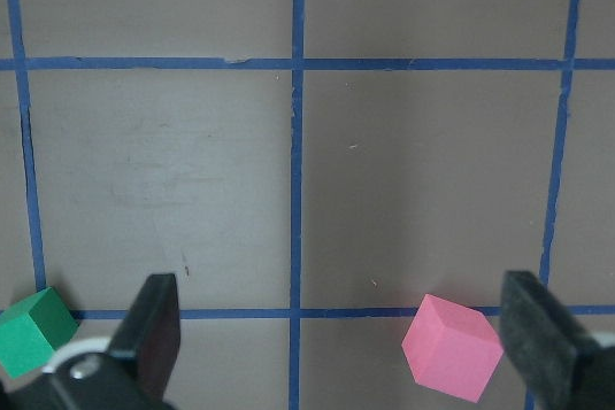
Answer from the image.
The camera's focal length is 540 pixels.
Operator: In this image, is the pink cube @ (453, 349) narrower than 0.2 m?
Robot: Yes
